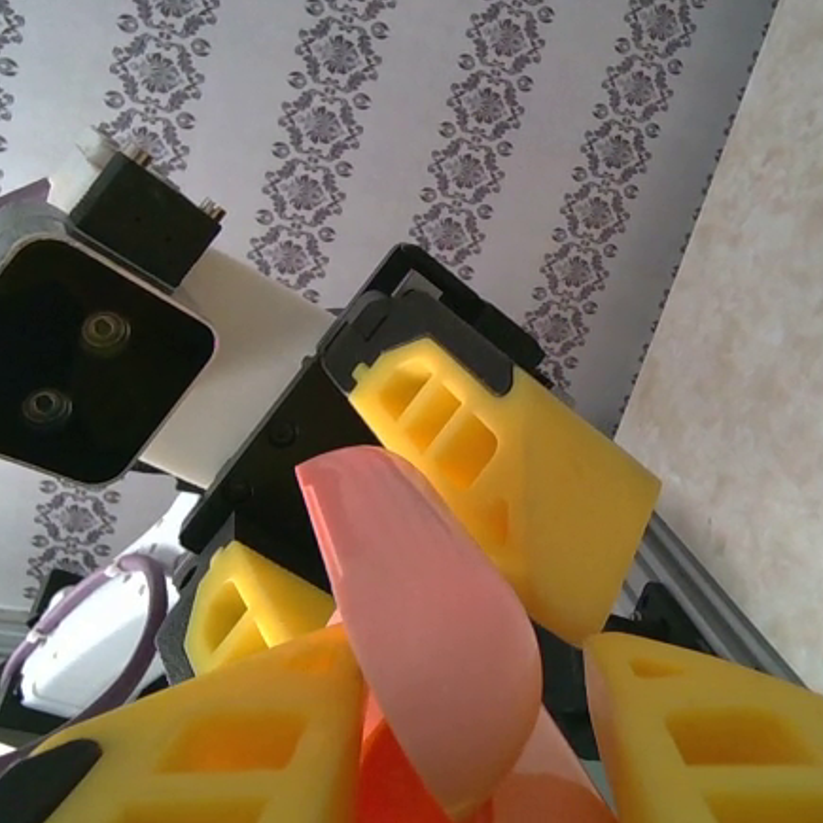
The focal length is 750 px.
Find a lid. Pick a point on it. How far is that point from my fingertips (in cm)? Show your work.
Where the fingertips would meet: pixel (489, 660), depth ≈ 9.3 cm
Lid: pixel (430, 617), depth ≈ 7.4 cm
Forward = object depth - fingertip depth = 7.4 - 9.3 = -1.9 cm
Right of the fingertips ≈ -0.6 cm
Down from the fingertips ≈ -1.2 cm
Straight-line distance = √(forward² + right² + down²) = √((-1.9)² + (-0.6)² + (-1.2)²) = 2.3 cm
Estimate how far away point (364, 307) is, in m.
0.165
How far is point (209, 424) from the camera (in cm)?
17.3
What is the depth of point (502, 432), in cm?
11.7
